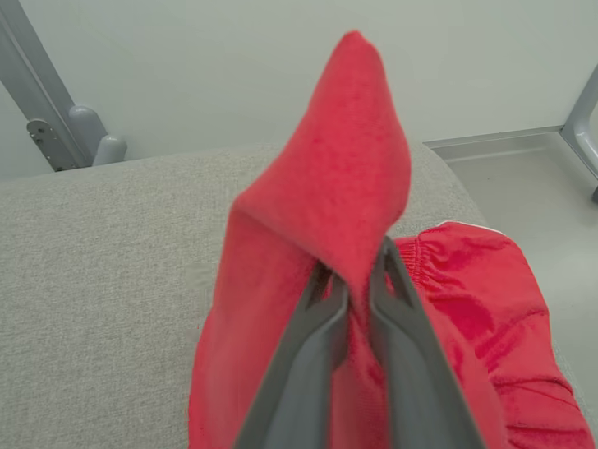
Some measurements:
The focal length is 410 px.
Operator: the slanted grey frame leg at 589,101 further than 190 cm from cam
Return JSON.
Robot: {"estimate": false}
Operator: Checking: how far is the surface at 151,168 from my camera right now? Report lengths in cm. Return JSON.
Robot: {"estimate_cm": 40.6}
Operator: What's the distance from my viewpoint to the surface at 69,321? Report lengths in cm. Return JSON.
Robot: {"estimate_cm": 29.0}
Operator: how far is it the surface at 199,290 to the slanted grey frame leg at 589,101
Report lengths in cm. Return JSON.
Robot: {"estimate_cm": 90.2}
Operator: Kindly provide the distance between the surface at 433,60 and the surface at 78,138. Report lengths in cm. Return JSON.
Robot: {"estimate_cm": 61.3}
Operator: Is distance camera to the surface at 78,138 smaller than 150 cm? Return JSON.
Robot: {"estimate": true}
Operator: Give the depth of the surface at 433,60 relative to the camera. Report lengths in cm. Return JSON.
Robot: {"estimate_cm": 68.5}
